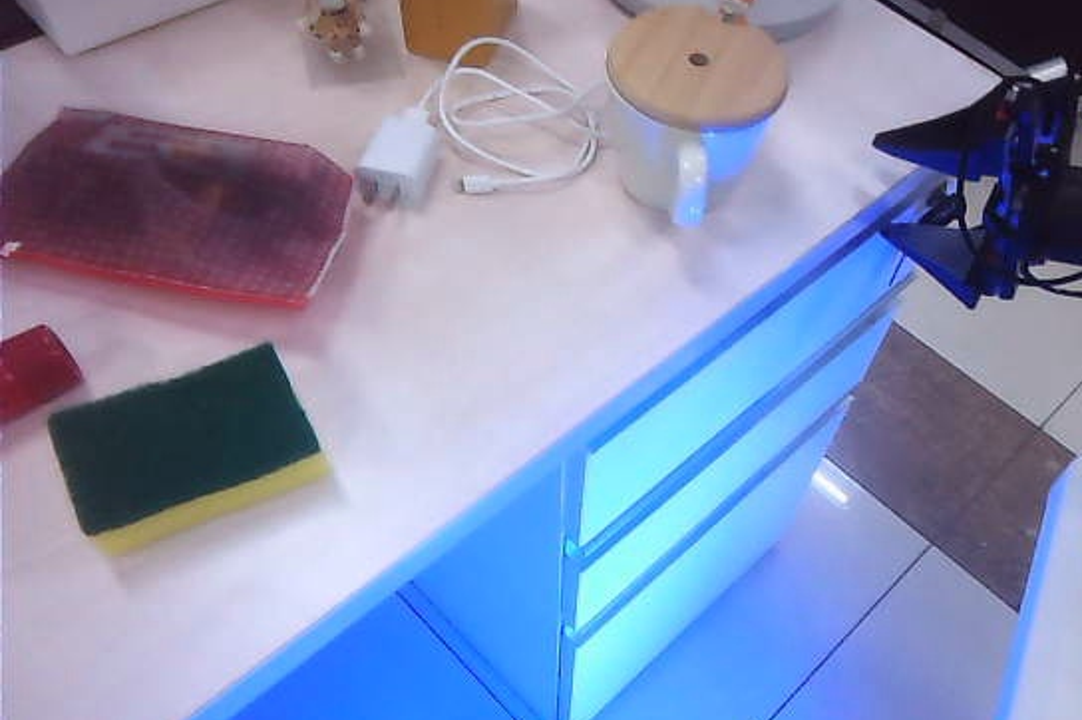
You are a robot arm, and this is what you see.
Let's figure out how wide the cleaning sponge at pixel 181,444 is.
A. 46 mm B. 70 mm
B.
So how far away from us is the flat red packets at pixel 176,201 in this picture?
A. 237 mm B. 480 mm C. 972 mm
B.
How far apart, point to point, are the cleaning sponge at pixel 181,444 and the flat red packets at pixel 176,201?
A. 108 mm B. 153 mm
B.
